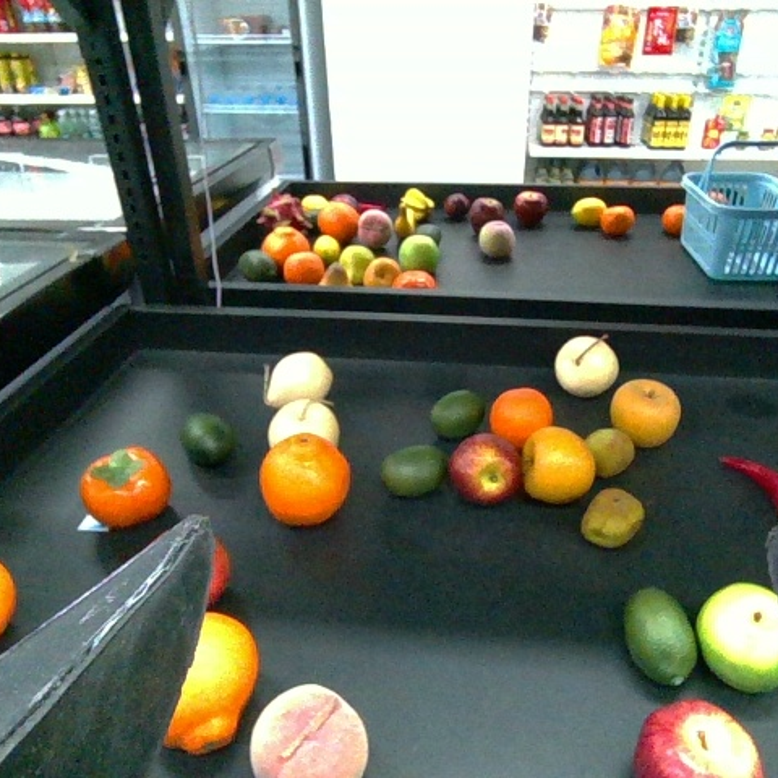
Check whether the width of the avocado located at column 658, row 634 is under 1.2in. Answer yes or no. no
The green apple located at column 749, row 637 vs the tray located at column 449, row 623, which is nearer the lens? the green apple
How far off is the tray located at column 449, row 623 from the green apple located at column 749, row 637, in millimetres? 255mm
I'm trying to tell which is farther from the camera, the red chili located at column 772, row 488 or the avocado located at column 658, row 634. the red chili
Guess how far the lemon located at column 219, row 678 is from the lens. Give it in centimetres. 48.4cm
